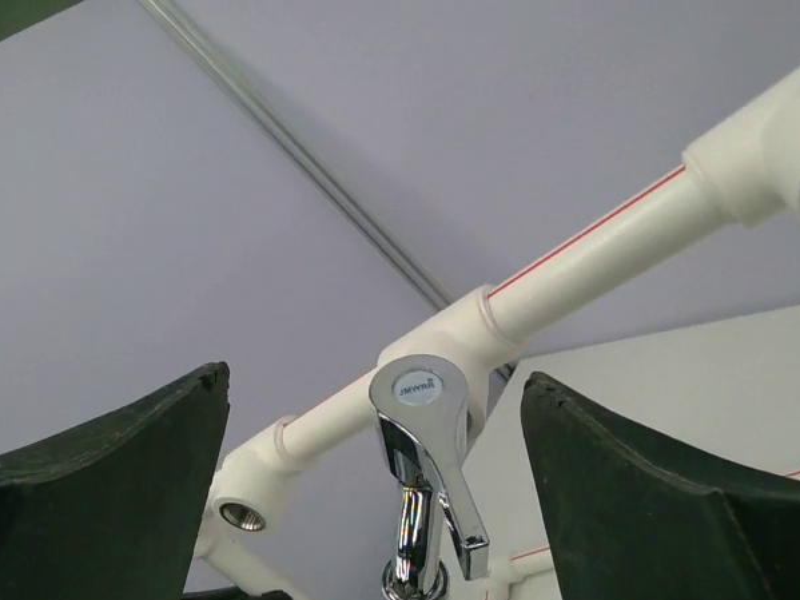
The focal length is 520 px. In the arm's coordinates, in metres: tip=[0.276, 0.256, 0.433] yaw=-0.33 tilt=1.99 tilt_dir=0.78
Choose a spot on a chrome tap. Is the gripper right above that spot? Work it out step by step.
Chrome tap: at (420, 513)
Going straight down, the gripper lands at: (410, 420)
Offset right in the picture ≈ -0.023 m
Offset up in the picture ≈ 0.008 m (measured parallel to the ground, though from here the point appears below the landing spot)
Picture right, in the arm's axes = (cos(yaw), sin(yaw)) = (cos(-0.33), sin(-0.33)) = (0.946, -0.324)
Picture up, in the arm's axes = (-sin(yaw), cos(yaw)) = (0.324, 0.946)
Move = offset right * picture right + offset up * picture up = -0.023 * (0.946, -0.324) + 0.008 * (0.324, 0.946) = (-0.019, 0.015) m
New position = tip + move = (0.276, 0.256) + (-0.019, 0.015) = (0.257, 0.271) m
Length of the move = sqrt((-0.019)^2 + 0.015^2) = 0.024 m
Lined up (within 0.02 m)? 0.024 >= 0.02, so no
